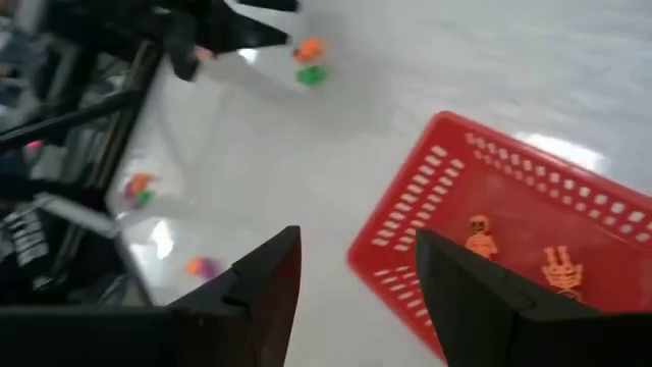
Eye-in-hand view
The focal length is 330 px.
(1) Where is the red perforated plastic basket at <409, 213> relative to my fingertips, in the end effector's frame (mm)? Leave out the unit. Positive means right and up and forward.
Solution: 40, -36, 96
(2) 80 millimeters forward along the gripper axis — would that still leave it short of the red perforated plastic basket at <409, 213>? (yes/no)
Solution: yes
